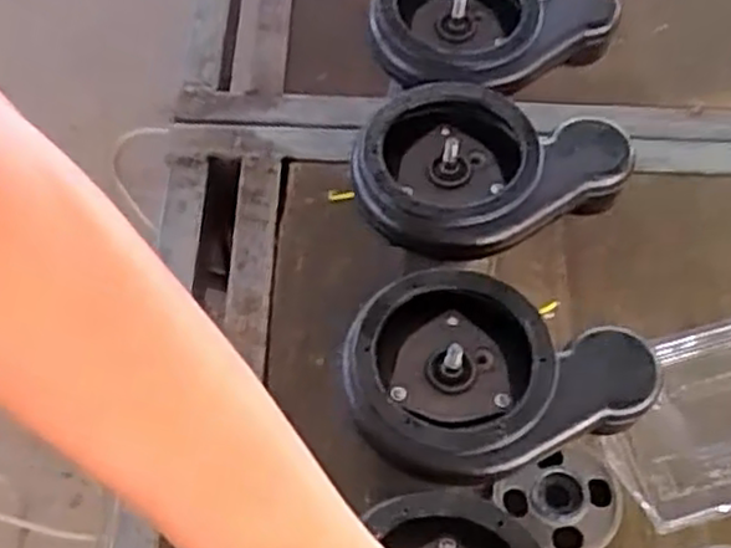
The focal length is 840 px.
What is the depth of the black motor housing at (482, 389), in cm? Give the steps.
Endpoints: (341, 375), (660, 375)
Physical size ≈ 17.6 cm
Size in pixels = 660 − 341 = 319 px
Depth = focal length × physical size / size in pixels = 840 × 17.6 / 319 = 46.3 cm
